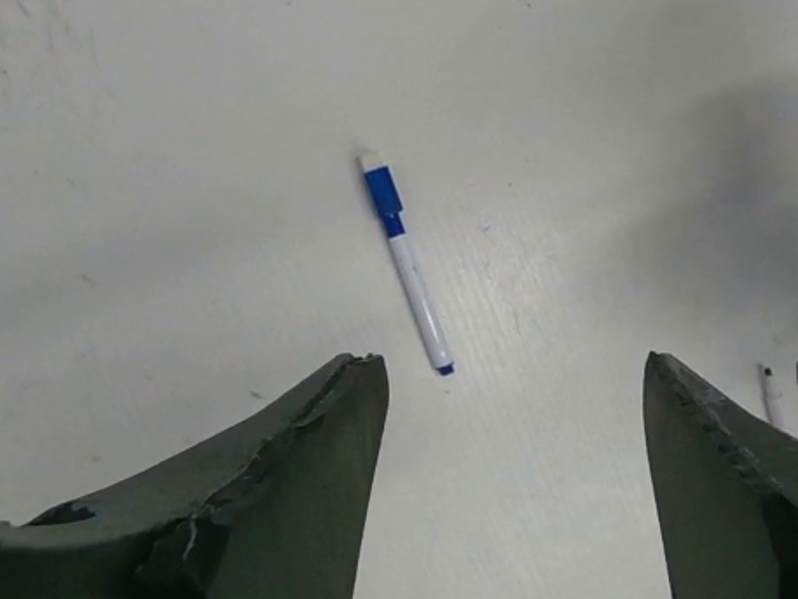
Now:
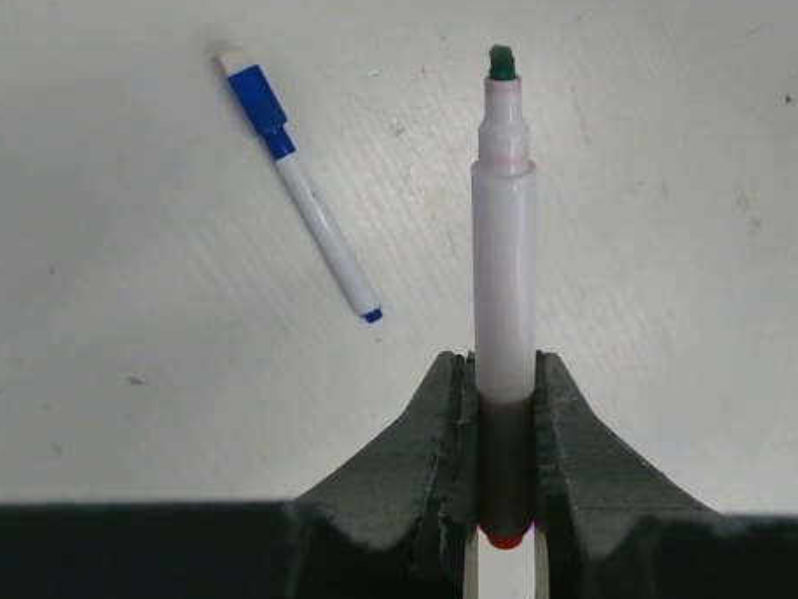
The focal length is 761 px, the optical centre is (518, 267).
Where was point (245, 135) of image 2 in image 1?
[369, 218]
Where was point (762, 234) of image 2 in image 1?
[781, 350]
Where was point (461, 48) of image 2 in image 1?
[542, 171]
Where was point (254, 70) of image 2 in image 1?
[383, 170]
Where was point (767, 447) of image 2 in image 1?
hidden
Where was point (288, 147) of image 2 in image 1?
[400, 229]
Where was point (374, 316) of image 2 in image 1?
[446, 371]
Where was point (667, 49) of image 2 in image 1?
[708, 188]
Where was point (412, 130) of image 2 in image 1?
[496, 228]
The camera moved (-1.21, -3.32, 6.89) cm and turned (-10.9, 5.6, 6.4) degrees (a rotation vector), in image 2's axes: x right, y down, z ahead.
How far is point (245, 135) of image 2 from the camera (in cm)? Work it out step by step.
Match in image 1: (369, 218)
Lens distortion: small
With the camera's turn undone = (369, 218) rotated by (10.9, -5.6, -6.4) degrees = (271, 89)
Shift in y = 89 - 135 = -46 px
Pixels from centre = 89 - 267 = -178 px
Depth = (focal length * move down - pixels from centre * move ahead) / shift = (761 * (-3.32) - (-178) * 6.89) / (-46) = (-2526.52 - (-1226.42)) / (-46) = -1300.1 / (-46) = 28.3 cm
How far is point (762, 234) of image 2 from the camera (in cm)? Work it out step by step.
Match in image 1: (781, 350)
Lens distortion: small
With the camera's turn undone = (781, 350) rotated by (10.9, -5.6, -6.4) degrees = (700, 180)
Shift in x = 700 - 762 = -62 px
Pixels from centre = 700 - 518 = 182 px
Depth = (focal length * move right - pixels from centre * move ahead) / shift = (761 * (-1.21) - 182 * 6.89) / (-62) = (-920.81 - 1253.98) / (-62) = -2174.79 / (-62) = 35.1 cm
